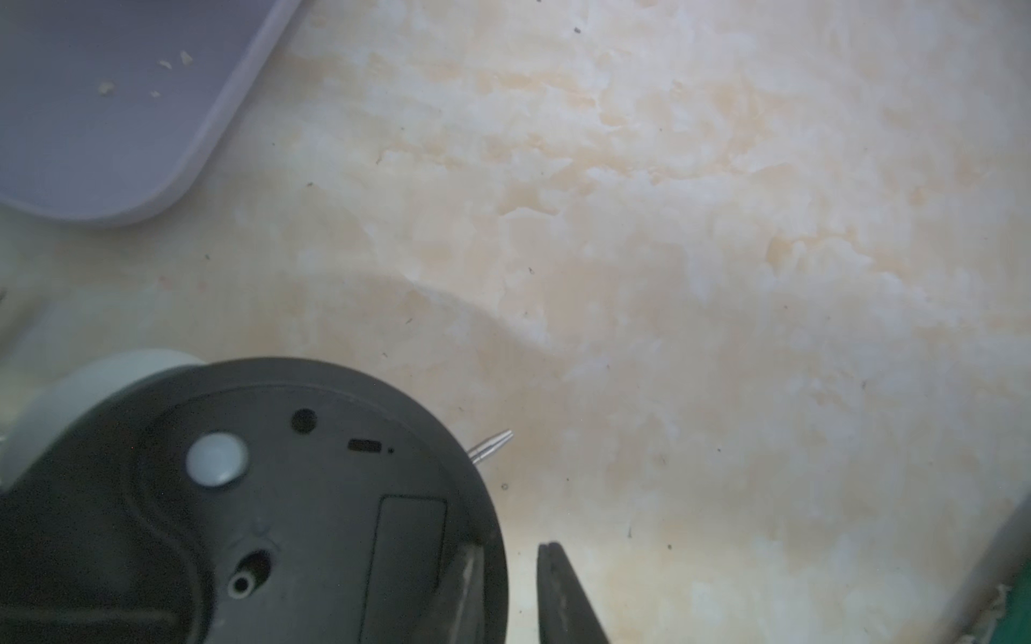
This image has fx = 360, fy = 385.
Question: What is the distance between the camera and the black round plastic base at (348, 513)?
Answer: 9.1 centimetres

